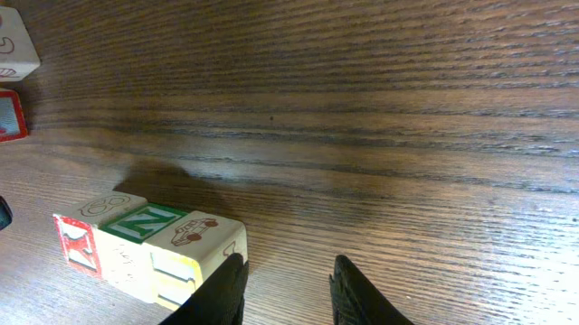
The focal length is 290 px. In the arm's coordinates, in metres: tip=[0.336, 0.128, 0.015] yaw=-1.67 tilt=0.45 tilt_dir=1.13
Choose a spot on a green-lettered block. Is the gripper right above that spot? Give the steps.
Green-lettered block: at (139, 224)
Going straight down, the gripper lands at: (314, 231)
Offset right in the image ≈ -0.075 m
Offset up in the image ≈ -0.004 m
Image right, in the arm's axes = (cos(yaw), sin(yaw)) = (cos(-1.67), sin(-1.67)) = (-0.099, -0.995)
Image up, in the arm's axes = (-sin(yaw), cos(yaw)) = (0.995, -0.099)
Move = offset right × image right + offset up × image up = -0.075 × (-0.099, -0.995) + (-0.004) × (0.995, -0.099) = (0.003, 0.075) m
Target = tip + move = (0.336, 0.128) + (0.003, 0.075) = (0.339, 0.203) m
Length of the move = √(0.003² + 0.075²) = 0.075 m
Lined up (within 0.02 m)? 0.075 ≥ 0.02, so no
